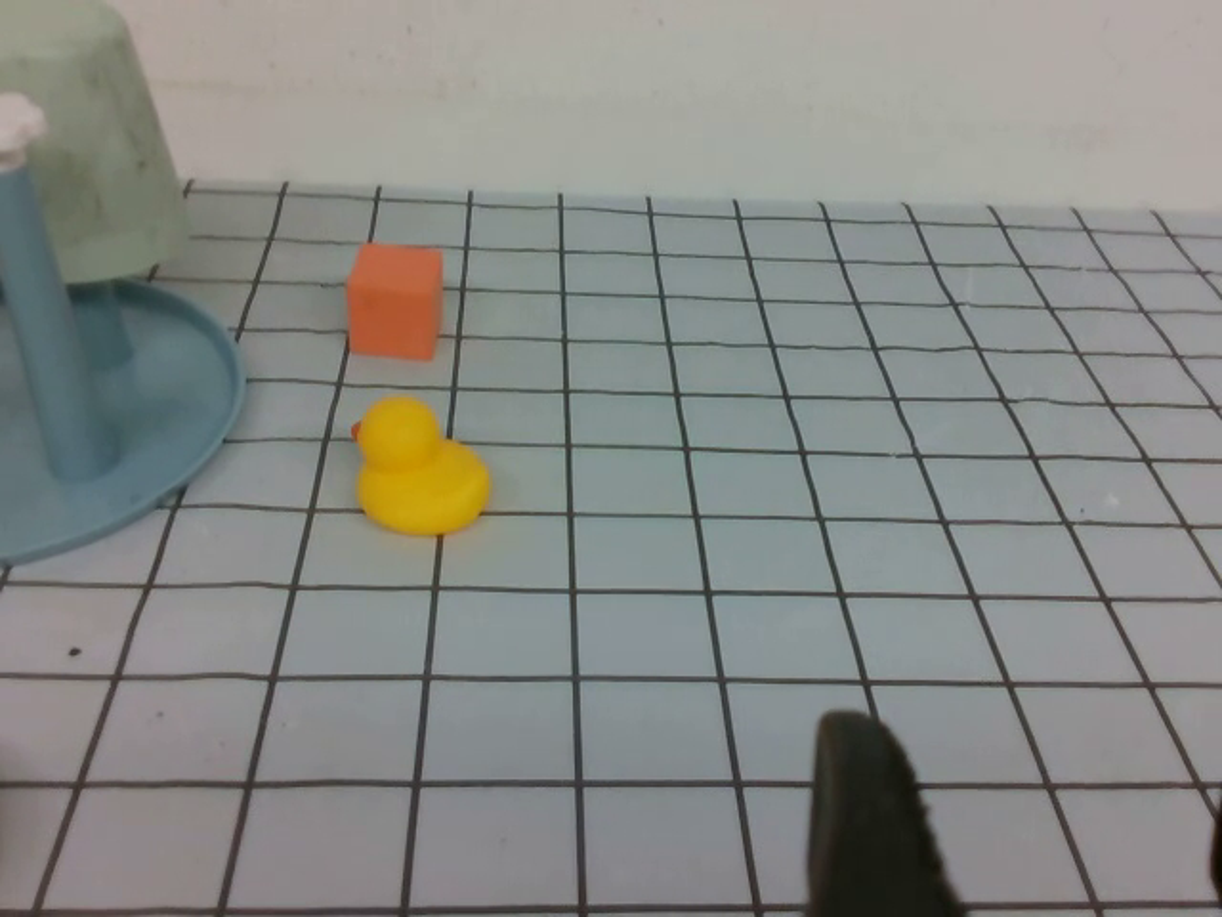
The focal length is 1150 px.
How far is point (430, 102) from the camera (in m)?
0.534
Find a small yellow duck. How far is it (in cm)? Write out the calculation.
Pixel: (422, 486)
Opposite edges: (359, 422), (463, 526)
Size in the image = sqrt((463 - 359)**2 + (526 - 422)**2) = 147 px
Actual size ~ 4.9 cm
Depth = focal length * actual size / size in the image = 1150 * 4.9 / 147 = 38.3 cm
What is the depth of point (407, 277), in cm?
44.6
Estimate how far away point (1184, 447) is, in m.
0.461
